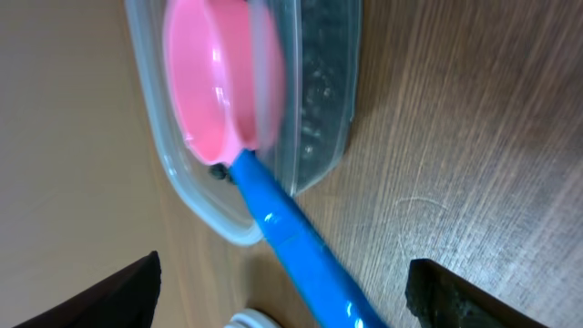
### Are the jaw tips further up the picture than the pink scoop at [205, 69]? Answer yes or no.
No.

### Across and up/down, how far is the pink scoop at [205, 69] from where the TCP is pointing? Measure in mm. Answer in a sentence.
Move the gripper 44 millimetres to the left and 52 millimetres up.

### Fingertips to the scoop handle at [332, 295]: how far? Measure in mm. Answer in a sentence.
I'd put it at 18 millimetres.

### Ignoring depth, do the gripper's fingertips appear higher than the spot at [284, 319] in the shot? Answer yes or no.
Yes.

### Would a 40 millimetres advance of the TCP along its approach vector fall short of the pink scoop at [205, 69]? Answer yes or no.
Yes.

